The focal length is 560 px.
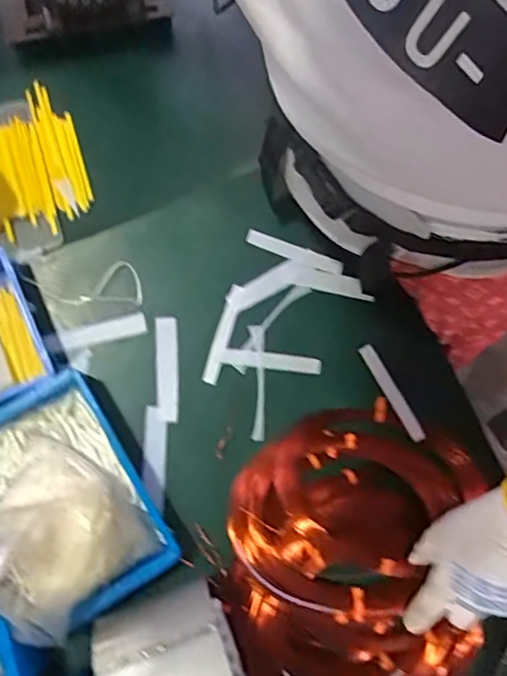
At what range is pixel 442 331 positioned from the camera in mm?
624

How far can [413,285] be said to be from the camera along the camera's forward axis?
553 millimetres

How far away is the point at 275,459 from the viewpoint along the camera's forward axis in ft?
1.92

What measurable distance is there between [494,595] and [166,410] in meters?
0.34

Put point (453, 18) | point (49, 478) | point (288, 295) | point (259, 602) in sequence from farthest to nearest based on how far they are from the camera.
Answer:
point (288, 295) > point (259, 602) > point (49, 478) > point (453, 18)

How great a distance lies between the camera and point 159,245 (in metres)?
0.62

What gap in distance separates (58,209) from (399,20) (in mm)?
485

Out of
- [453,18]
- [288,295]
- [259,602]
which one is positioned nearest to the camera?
[453,18]

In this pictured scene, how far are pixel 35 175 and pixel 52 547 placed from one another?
15.34 inches

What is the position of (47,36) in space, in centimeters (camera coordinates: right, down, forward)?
(-24.6, -36.0, 62.9)

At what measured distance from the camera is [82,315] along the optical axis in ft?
1.95

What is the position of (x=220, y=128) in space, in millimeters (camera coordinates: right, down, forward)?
(-40, -253, 657)

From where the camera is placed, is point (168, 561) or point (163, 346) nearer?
point (168, 561)

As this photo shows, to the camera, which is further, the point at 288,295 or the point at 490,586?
the point at 288,295

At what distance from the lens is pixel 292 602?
1.839 feet

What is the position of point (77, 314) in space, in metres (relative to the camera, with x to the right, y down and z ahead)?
(-0.190, -0.026, 0.591)

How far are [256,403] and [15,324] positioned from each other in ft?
0.88

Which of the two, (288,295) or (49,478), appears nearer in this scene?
(49,478)

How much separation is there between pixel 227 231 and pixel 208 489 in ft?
0.92

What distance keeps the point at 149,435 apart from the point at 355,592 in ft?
0.82

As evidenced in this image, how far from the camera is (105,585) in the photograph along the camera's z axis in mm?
510

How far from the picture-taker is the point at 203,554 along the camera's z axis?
0.57 metres

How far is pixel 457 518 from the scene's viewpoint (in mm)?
535
